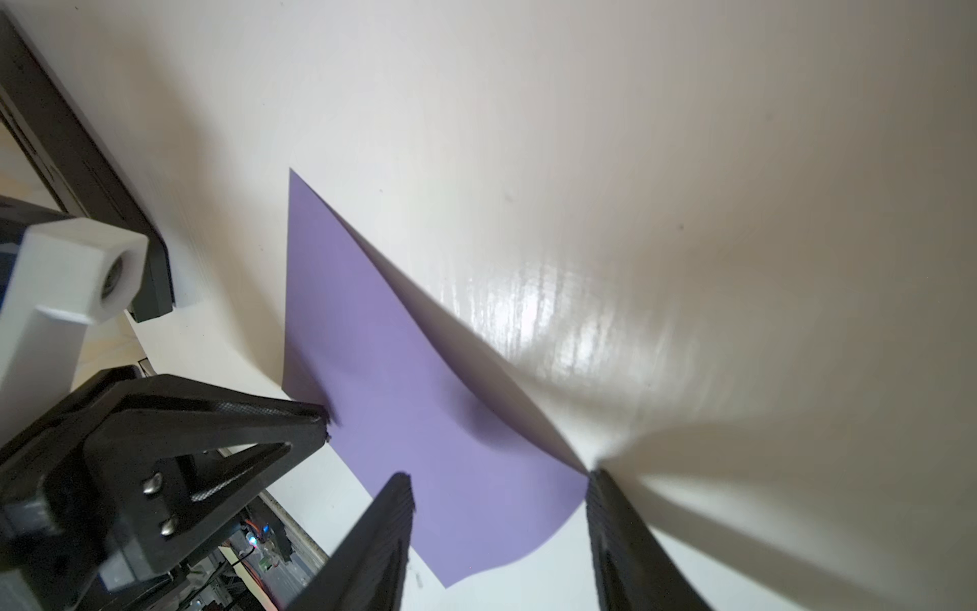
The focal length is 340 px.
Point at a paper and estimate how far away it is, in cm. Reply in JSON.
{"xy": [496, 495], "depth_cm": 12.2}
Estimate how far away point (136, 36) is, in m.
0.141
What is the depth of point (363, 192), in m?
0.100
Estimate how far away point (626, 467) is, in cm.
8.7
